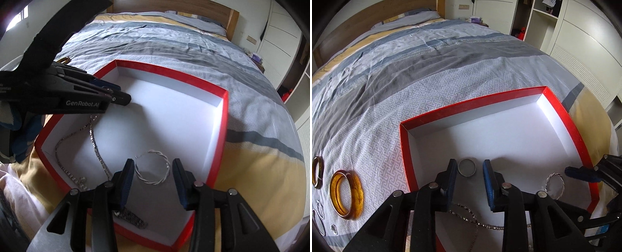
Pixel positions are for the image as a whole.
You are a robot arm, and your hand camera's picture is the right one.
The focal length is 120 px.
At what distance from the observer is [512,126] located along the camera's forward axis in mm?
151

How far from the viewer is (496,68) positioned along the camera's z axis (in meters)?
0.21

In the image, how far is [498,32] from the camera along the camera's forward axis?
45.9 centimetres

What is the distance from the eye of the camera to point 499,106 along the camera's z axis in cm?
14.7

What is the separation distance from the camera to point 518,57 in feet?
0.93

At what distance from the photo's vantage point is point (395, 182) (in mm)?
106

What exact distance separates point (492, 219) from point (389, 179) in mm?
122

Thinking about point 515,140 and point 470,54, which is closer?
point 515,140

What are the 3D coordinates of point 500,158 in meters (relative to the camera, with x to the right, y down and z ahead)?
(0.036, 0.031, 0.131)

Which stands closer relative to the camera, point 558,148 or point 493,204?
point 493,204

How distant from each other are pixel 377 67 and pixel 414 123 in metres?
0.32

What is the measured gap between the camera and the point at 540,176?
0.12 m

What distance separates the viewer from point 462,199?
0.353ft

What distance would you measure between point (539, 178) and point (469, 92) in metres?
0.15

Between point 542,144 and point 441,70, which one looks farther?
point 441,70

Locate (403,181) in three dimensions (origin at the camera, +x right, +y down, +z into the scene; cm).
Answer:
(-7.2, 5.4, 10.8)

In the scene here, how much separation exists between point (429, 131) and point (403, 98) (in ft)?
0.29

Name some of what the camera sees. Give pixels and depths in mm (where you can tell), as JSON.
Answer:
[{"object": "twisted silver hoop", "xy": [555, 186]}, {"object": "silver chain", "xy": [476, 223]}, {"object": "red box", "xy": [569, 124], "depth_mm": 125}, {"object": "small round silver disc", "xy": [467, 167], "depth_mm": 123}, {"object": "bedspread", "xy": [370, 116], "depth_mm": 146}]
